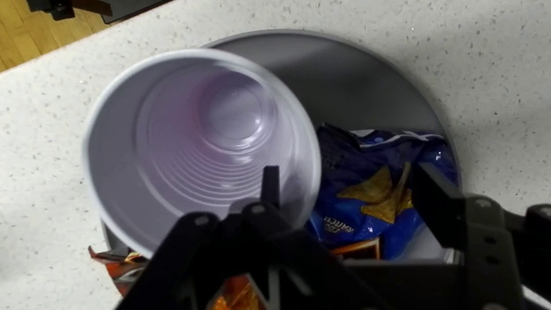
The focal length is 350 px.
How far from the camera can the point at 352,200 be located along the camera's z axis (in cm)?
21.9

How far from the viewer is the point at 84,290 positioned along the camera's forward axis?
299 millimetres

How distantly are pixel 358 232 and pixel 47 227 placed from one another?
9.37 inches

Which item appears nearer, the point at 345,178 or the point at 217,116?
the point at 345,178

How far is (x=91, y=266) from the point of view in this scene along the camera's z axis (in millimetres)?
292

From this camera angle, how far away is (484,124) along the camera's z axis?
0.26 metres

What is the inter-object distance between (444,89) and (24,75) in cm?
29.6

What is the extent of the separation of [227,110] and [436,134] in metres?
0.14

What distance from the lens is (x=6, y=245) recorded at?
11.25 inches

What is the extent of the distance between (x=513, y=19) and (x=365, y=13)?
10.3cm

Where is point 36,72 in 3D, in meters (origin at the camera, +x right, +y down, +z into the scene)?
(-0.165, -0.057, 0.246)

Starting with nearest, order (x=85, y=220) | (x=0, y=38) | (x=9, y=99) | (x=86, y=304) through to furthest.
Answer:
(x=9, y=99) < (x=85, y=220) < (x=86, y=304) < (x=0, y=38)

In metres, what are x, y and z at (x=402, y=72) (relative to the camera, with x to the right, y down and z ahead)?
(0.090, -0.058, 0.247)

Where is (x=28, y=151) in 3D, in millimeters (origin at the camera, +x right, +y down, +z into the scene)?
(-181, -2, 263)

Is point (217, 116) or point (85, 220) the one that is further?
point (85, 220)

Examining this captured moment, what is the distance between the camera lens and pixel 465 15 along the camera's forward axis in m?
0.24

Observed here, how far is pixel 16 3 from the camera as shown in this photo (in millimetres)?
1035

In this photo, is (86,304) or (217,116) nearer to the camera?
(217,116)

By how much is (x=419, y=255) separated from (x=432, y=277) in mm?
215

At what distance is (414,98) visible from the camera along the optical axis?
24.0 cm

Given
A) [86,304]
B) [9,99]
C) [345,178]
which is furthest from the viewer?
[86,304]

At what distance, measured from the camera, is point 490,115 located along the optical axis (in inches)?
10.14

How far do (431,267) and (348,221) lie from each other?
5.24 inches
